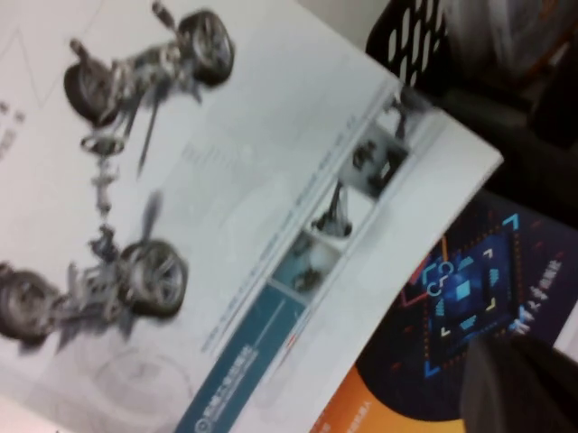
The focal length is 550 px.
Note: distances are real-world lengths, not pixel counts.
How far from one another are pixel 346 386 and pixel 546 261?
103mm

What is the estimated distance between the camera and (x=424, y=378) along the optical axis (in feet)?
0.784

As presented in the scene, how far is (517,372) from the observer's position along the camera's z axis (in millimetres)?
97

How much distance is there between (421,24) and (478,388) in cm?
23.5

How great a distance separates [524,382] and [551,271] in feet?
0.515

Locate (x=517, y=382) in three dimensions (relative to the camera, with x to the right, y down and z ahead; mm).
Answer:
(39, 26, 94)

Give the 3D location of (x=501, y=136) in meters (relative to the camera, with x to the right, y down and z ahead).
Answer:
(0.091, -0.039, 0.235)

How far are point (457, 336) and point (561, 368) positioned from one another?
5.69 inches

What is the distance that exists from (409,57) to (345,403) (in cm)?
18.4

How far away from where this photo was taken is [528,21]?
0.282 m

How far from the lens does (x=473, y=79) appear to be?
340 millimetres

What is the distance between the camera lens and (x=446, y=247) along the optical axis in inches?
9.91

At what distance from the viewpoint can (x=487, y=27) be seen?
29.0 cm

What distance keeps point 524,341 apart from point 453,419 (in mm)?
135

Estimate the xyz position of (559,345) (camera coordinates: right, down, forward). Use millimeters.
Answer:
(112, 48, 228)

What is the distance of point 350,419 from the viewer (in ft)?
0.808

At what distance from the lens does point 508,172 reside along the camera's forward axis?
256mm

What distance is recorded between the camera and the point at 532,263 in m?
0.237
